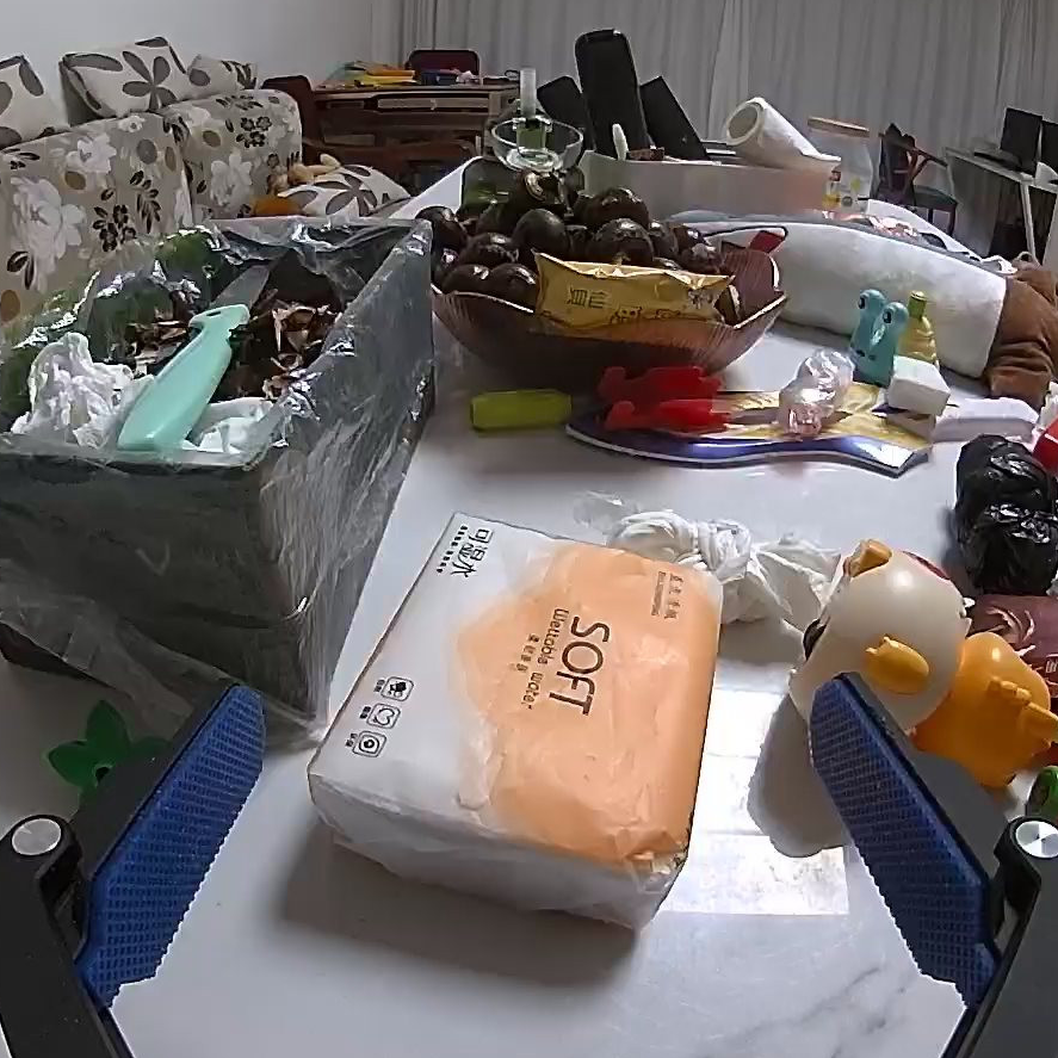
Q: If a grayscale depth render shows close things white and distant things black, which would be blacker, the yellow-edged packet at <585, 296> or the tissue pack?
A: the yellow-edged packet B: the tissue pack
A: A: the yellow-edged packet
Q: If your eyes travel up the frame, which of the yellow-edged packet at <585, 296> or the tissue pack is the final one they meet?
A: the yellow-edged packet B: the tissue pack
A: A: the yellow-edged packet
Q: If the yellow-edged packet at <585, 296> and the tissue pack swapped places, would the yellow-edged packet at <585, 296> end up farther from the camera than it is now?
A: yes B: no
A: B: no
